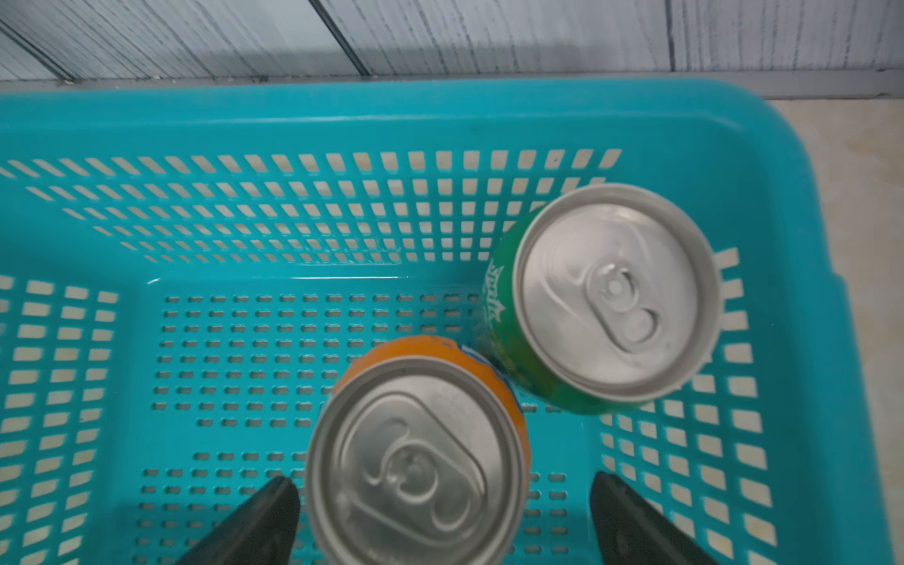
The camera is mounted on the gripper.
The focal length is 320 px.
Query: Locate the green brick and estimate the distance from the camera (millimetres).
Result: I can't spot any green brick.
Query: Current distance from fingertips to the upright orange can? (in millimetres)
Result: Looks like 23 mm.
